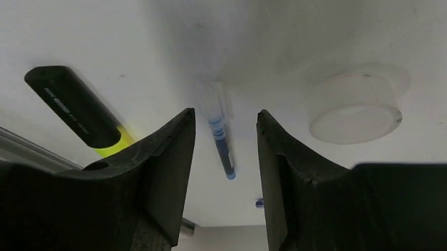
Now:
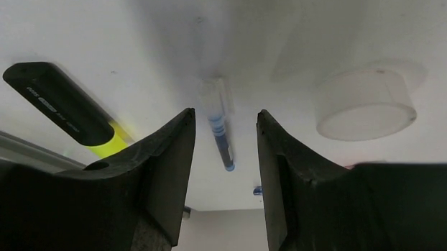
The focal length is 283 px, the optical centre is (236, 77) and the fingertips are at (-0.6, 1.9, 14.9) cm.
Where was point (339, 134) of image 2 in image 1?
[330, 136]
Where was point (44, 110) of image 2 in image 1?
[58, 111]
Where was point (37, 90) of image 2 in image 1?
[53, 90]
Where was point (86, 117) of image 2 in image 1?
[96, 119]
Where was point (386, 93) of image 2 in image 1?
[373, 96]
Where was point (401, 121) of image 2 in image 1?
[387, 124]
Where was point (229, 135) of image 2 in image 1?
[229, 140]
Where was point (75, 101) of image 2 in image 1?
[86, 102]
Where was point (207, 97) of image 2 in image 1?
[207, 100]
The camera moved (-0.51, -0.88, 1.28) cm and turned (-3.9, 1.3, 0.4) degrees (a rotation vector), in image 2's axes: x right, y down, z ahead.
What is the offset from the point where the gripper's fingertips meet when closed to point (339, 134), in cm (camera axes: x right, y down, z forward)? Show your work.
In image 1: (330, 136)
Lens distortion: small
With the camera's turn undone = (330, 136) rotated by (3.9, -1.3, -0.4) degrees = (322, 115)
Parallax in y = 115 − 134 = -19 px
Pixels from centre = 115 − 77 = 38 px
Depth = (focal length × move down − pixels from centre × move ahead) / parallax = (283 × (-0.88) − 38 × 1.28) / (-19) = (-249.04 − 48.64) / (-19) = -297.68 / (-19) = 15.7 cm
Right of the camera = (x − centre x) × depth / focal length = (339 − 236) × 15.7 / 283 = 5.7 cm
Down from the camera = (y − centre y) × depth / focal length = (134 − 77) × 15.7 / 283 = 3.2 cm
Offset = (right, down, depth) − fingertips = (5.7, 3.2, 15.7) − (-0.6, 1.9, 14.9) = (6.3, 1.3, 0.8) cm
If I closed now, would that point be between the fingertips? no
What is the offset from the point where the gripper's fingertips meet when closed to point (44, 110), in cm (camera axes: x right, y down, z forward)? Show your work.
In image 1: (58, 111)
Lens distortion: small
With the camera's turn undone = (58, 111) rotated by (3.9, -1.3, -0.4) degrees = (50, 93)
Parallax in y = 93 − 110 = -17 px
Pixels from centre = 93 − 77 = 16 px
Depth = (focal length × move down − pixels from centre × move ahead) / parallax = (283 × (-0.88) − 16 × 1.28) / (-17) = (-249.04 − 20.48) / (-17) = -269.52 / (-17) = 15.9 cm
Right of the camera = (x − centre x) × depth / focal length = (44 − 236) × 15.9 / 283 = -10.8 cm
Down from the camera = (y − centre y) × depth / focal length = (110 − 77) × 15.9 / 283 = 1.9 cm
Offset = (right, down, depth) − fingertips = (-10.8, 1.9, 15.9) − (-0.6, 1.9, 14.9) = (-10.2, 0.0, 1.0) cm
If I closed now, would that point be between the fingertips? no
